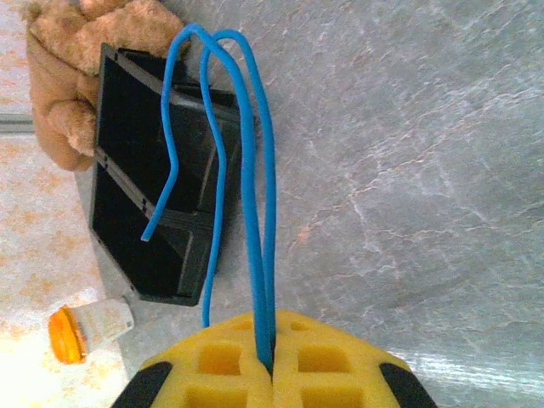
Measured from the camera, the point at x=330, y=164 is 10.8 inches away.
Straight-line distance, the black tray at x=145, y=178 to the point at x=461, y=192: 11.6 inches.
The black tray at x=145, y=178 has a depth from the camera of 13.9 inches.
Of the point at x=344, y=306 and the point at x=473, y=323, the shallower in depth is the point at x=473, y=323.
The z-distance from the camera to the point at x=127, y=62 is 12.0 inches.
Measured from the camera, the point at x=504, y=81 is 7.4 inches away.
From the viewpoint of this photo, the point at x=461, y=192 is 8.4 inches away.
